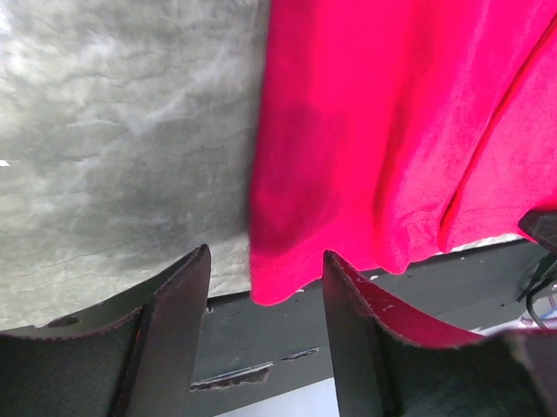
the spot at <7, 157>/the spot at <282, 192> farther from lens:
the spot at <282, 192>
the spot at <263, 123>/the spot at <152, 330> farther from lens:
the spot at <263, 123>
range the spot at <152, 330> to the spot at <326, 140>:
9.0 cm
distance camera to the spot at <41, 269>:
13.4 cm
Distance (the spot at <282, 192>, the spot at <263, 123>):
3.1 cm
